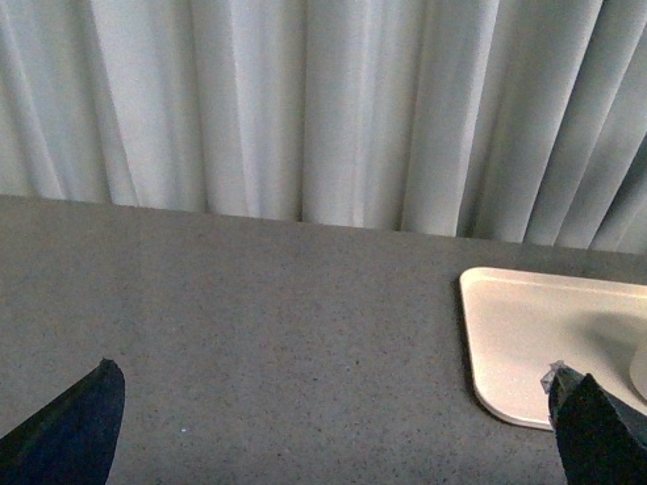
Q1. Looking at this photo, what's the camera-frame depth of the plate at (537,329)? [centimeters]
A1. The plate at (537,329) sits about 52.2 cm away.

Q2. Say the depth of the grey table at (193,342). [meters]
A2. 0.471 m or so.

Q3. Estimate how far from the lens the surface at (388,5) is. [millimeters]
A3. Its depth is about 584 mm.

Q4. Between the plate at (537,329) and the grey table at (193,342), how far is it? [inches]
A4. My estimate is 13.0 in.

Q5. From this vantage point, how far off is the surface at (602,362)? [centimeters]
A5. I'd estimate 48.4 cm.

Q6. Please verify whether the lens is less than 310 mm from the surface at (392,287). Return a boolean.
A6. False

